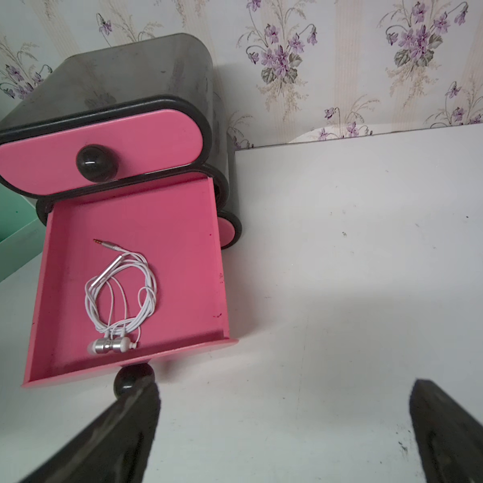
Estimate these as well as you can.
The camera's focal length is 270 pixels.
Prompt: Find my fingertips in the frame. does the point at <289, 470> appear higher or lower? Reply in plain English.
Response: The point at <289, 470> is lower in the frame.

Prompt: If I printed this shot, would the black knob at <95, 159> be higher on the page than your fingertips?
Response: Yes.

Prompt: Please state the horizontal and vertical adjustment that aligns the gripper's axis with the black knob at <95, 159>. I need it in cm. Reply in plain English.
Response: The alignment correction needed for the black knob at <95, 159> in the gripper frame is 15.5 centimeters left and 4.3 centimeters up.

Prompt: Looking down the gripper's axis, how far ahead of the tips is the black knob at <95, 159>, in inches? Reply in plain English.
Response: The gripper's remaining advance to be level with the black knob at <95, 159> is 6.6 inches.

